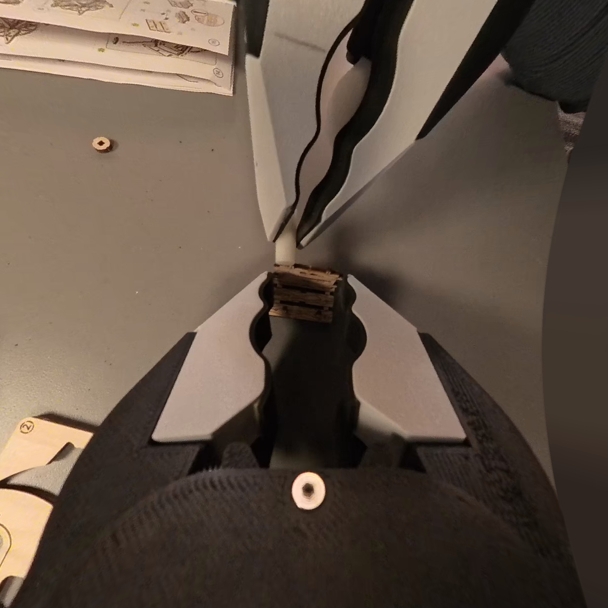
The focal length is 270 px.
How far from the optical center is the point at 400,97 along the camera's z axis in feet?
0.30

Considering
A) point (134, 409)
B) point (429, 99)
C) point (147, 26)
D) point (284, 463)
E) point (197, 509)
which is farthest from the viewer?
point (147, 26)

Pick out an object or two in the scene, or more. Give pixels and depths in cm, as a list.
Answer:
- cream peg (284, 252): 12.4 cm
- small stacked wooden block (304, 293): 14.8 cm
- grey table (127, 261): 14.8 cm

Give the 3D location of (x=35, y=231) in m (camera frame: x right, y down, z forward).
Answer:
(-0.139, -0.038, 0.146)

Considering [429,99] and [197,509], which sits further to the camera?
[429,99]

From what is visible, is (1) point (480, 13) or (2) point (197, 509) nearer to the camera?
(2) point (197, 509)

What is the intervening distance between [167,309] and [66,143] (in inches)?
4.62

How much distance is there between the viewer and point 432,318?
162mm

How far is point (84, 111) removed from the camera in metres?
0.17

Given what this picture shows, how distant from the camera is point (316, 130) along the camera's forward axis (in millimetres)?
91

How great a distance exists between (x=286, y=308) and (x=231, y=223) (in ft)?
0.20

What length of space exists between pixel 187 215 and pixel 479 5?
14.8 centimetres

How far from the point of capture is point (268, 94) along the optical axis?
0.08m

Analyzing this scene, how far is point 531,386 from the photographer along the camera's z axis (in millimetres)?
157

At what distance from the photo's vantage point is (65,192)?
0.15 metres

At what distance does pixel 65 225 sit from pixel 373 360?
0.564 feet

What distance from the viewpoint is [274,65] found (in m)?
0.08

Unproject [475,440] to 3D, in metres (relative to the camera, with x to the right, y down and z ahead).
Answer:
(0.039, 0.031, 0.061)
